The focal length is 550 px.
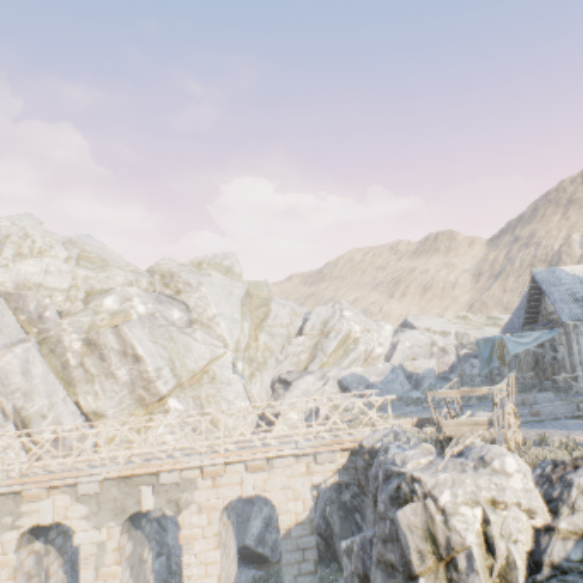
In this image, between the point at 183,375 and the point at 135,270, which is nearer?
the point at 183,375

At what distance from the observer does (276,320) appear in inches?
1707

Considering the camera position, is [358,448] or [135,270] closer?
[358,448]

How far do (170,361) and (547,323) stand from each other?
23.0 m

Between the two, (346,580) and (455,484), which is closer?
(455,484)

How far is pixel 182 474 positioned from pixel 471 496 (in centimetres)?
1118

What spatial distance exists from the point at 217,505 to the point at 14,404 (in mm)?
16520

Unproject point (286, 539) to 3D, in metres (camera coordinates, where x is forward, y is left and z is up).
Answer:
(18.03, 0.00, -7.91)

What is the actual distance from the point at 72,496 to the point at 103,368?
1718 centimetres

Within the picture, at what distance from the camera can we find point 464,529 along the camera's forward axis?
9.31 metres

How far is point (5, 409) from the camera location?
96.8 ft

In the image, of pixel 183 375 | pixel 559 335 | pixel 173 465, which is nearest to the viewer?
pixel 173 465

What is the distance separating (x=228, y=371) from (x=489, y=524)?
2929 centimetres

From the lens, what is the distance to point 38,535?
19841 millimetres

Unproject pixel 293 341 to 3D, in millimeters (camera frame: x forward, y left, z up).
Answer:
(41274, -449, -3667)

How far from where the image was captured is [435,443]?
1463 centimetres

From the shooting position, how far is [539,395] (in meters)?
20.7

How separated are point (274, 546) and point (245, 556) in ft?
5.12

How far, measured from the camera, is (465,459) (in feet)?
35.1

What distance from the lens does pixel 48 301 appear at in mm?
35998

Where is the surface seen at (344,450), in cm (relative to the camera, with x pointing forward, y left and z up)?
(1834, -190, -528)

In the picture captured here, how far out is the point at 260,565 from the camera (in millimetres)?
28938

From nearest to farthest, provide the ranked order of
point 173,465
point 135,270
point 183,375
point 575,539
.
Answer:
1. point 575,539
2. point 173,465
3. point 183,375
4. point 135,270
